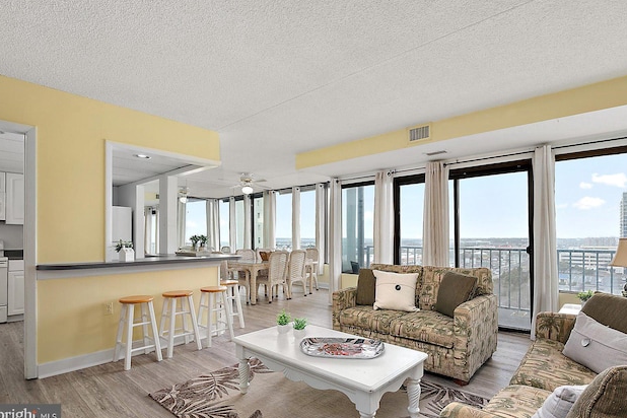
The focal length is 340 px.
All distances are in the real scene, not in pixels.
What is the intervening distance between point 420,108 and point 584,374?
8.88 ft

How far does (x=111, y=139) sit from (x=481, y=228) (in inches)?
190

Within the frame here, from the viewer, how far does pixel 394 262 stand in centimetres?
588

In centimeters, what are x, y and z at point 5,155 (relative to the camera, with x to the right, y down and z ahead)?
(-415, -72, 468)

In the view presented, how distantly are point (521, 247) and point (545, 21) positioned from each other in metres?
3.21

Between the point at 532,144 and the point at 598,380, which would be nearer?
the point at 598,380

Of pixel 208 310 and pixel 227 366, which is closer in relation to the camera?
pixel 227 366

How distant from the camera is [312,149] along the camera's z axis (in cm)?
559

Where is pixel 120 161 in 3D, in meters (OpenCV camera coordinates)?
(-2.85, -0.70, 5.11)

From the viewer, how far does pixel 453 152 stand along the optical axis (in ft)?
15.4

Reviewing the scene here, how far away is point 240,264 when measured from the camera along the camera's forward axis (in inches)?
263

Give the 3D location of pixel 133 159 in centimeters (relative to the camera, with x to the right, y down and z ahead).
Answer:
(-251, -69, 482)

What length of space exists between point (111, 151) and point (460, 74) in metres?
3.49

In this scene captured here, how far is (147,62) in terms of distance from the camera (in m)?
2.74

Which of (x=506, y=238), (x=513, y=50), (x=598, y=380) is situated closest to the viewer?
(x=598, y=380)

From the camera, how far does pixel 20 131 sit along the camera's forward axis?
123 inches

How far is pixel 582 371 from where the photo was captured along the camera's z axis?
6.77ft

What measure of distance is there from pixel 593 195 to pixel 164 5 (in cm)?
475

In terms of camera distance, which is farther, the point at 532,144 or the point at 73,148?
the point at 532,144

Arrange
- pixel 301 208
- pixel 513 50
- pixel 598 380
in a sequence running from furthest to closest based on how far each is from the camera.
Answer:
pixel 301 208, pixel 513 50, pixel 598 380

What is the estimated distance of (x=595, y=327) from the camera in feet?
7.10

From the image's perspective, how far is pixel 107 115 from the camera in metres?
3.61

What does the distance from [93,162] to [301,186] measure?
5.76 metres
